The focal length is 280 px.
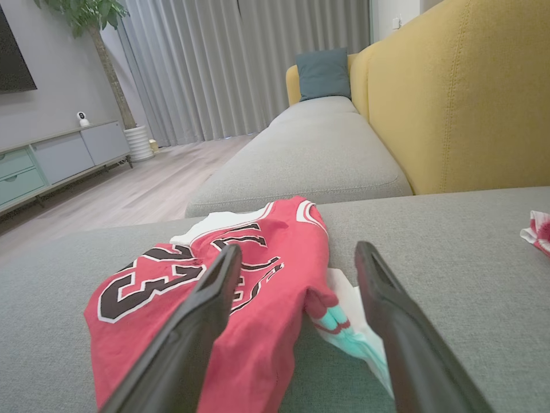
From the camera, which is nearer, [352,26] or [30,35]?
[30,35]

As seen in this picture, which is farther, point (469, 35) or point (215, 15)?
point (215, 15)

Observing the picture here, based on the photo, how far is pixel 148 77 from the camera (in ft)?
12.590

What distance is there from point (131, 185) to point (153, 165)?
0.700 metres

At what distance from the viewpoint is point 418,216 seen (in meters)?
0.350

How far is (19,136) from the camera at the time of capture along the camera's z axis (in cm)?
243.6

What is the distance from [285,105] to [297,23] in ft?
2.931

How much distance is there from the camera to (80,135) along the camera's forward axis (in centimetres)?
259.4

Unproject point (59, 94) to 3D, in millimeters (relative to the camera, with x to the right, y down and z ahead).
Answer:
(-2039, -1055, 2834)

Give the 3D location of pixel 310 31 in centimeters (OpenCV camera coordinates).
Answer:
(40.8, -200.4, 335.1)

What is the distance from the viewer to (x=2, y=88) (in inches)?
88.55

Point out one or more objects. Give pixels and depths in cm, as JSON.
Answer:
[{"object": "teal cushion", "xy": [323, 74], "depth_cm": 260.3}]

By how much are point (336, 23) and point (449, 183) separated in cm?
343.1

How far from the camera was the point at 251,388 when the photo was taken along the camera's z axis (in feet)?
0.426

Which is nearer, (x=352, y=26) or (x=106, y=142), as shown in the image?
(x=106, y=142)

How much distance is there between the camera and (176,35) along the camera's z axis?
3577mm

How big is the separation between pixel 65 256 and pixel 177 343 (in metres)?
0.510

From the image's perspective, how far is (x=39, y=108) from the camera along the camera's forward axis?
2.620 meters
